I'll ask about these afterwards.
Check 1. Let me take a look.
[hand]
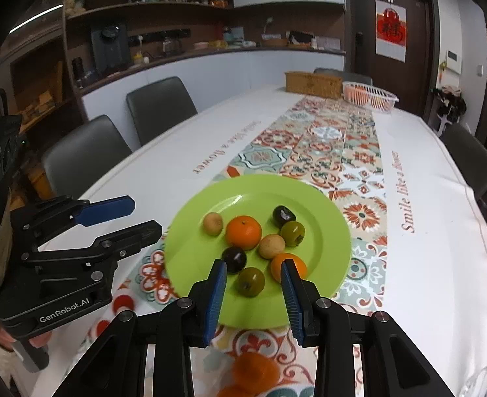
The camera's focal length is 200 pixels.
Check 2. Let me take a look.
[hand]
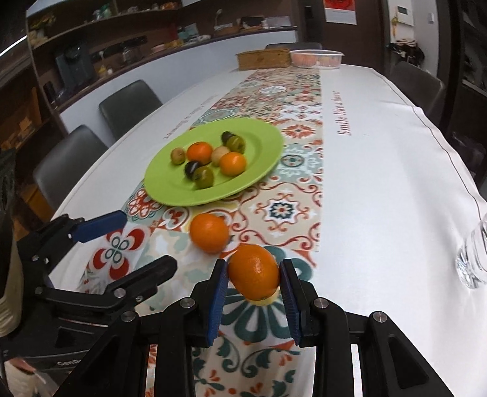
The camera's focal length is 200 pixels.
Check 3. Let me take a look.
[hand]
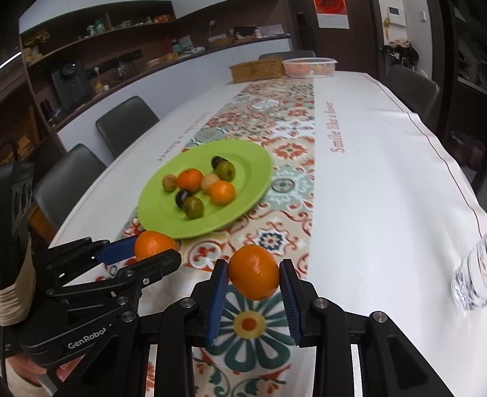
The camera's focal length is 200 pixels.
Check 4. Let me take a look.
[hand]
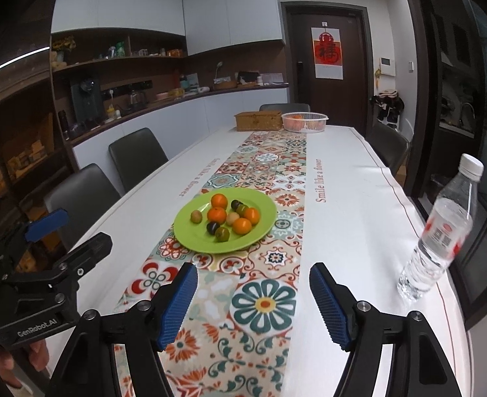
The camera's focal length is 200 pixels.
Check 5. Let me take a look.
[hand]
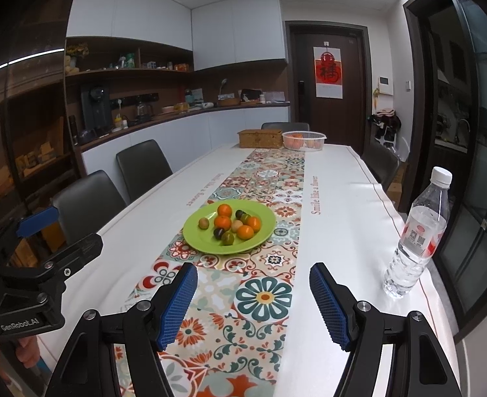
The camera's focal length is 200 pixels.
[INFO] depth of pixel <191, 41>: 1.751 m
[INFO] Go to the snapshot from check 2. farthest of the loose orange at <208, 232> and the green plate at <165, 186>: the green plate
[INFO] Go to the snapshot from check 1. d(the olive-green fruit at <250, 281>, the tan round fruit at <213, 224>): 0.090 m
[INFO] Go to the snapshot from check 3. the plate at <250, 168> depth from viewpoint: 0.301 m
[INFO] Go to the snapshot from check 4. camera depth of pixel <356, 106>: 1.982 m
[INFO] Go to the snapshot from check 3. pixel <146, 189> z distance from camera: 0.322 m
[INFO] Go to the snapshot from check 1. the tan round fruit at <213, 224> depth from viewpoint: 0.240 m
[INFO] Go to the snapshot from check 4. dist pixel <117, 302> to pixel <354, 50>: 2.781 m
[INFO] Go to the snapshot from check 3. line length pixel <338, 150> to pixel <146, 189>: 0.333 m
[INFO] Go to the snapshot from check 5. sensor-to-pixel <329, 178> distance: 0.715 m
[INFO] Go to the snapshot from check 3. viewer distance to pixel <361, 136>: 0.328 m
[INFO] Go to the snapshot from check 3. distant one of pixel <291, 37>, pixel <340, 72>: pixel <291, 37>
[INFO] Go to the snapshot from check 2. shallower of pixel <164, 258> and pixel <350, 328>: pixel <350, 328>
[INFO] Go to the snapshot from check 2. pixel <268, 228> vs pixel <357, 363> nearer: pixel <357, 363>
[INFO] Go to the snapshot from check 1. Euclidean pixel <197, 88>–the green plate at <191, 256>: 1.313 m
